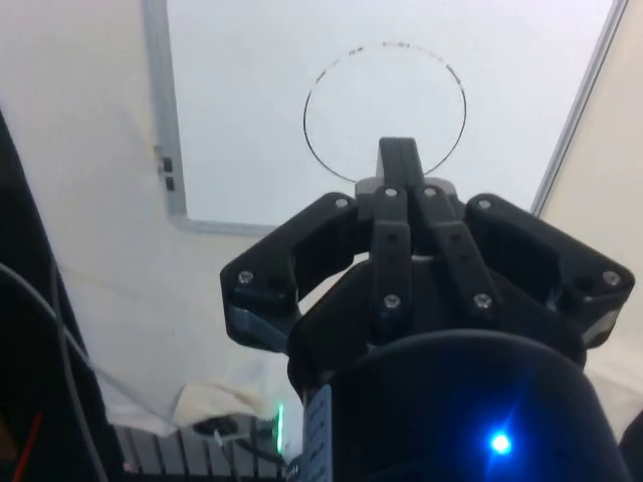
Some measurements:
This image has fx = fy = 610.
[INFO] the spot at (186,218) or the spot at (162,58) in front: the spot at (162,58)
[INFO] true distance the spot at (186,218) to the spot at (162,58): 0.181 metres
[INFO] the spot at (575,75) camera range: 0.543 metres
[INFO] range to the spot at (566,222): 0.664 metres
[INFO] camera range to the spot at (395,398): 0.112 metres
